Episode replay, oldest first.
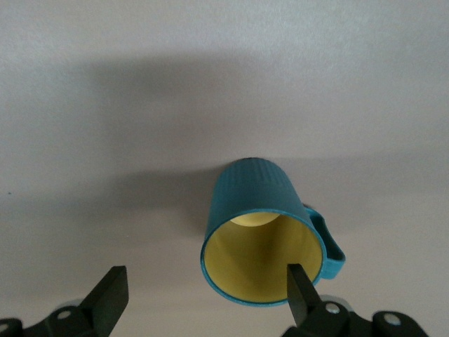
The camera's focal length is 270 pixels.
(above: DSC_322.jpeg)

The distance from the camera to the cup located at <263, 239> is 26.1 cm.
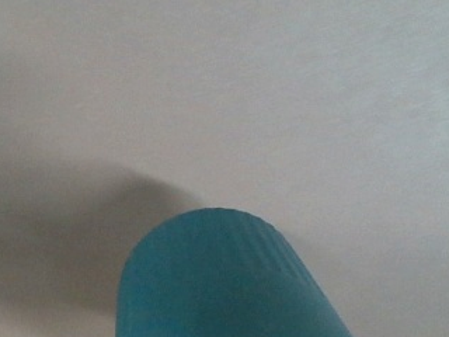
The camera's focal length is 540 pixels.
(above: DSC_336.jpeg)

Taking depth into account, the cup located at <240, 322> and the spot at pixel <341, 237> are 18.4 cm apart.
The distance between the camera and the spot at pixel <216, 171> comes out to 29.0 cm.
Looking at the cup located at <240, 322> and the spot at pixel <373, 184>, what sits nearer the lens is the cup located at <240, 322>.
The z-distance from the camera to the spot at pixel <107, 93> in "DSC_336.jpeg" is 27.5 cm.
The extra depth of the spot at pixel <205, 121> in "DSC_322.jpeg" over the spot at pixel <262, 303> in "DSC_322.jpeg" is 4.0 cm.
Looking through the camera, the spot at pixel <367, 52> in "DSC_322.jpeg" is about 21.2 cm away.
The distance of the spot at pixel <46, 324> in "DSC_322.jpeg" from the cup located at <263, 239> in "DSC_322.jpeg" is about 19.2 cm.
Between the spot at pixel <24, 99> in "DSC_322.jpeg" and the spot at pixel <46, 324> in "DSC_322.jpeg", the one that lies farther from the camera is the spot at pixel <24, 99> in "DSC_322.jpeg".
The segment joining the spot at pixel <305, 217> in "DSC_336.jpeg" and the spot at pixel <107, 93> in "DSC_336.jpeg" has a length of 12.3 cm.
